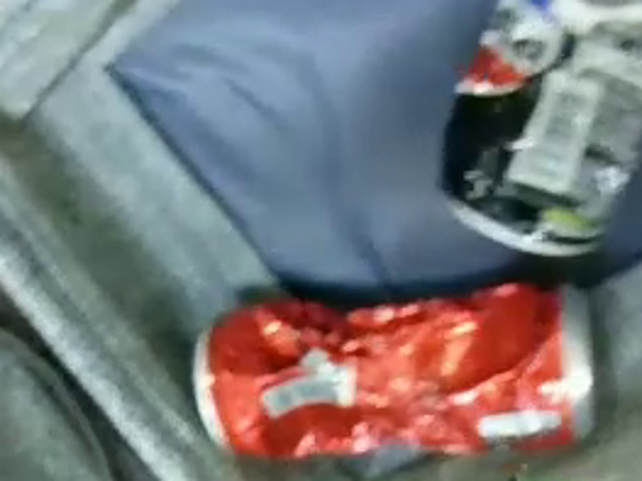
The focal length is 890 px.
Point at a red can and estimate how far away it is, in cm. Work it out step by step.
Pixel: (401, 374)
Opposite edges: (195, 388), (592, 362)
Size in the image = sqrt((592 - 195)^2 + (388 - 362)^2) = 398 px
Physical size ≈ 12.7 cm
Depth = focal length * physical size / size in the image = 890 * 12.7 / 398 = 28.4 cm
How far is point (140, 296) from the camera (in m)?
0.308
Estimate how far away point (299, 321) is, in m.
0.294
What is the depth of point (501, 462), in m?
0.290
